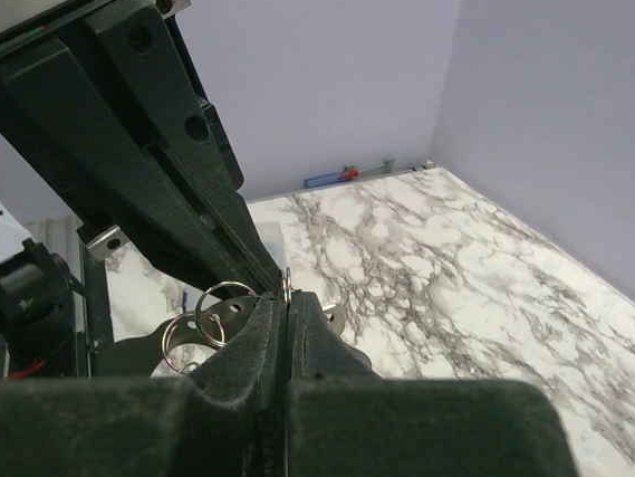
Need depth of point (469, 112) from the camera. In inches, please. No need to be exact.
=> 35
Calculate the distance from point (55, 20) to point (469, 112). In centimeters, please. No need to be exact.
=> 87
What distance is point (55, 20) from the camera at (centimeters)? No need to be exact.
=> 13
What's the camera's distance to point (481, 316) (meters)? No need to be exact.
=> 0.61
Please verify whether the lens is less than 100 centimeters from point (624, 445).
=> Yes.
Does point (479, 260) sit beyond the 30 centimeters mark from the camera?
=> Yes.
